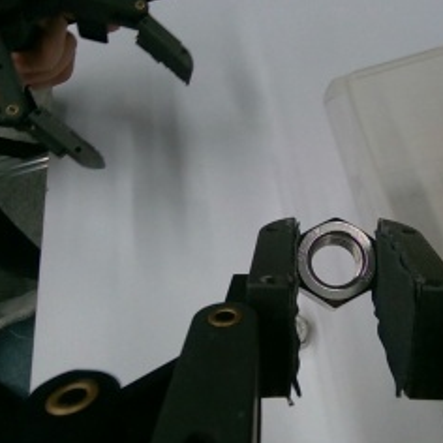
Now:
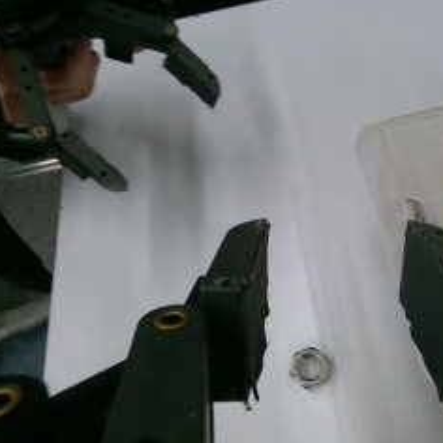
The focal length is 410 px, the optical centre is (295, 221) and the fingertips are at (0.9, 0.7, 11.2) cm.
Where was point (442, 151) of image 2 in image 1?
[415, 105]
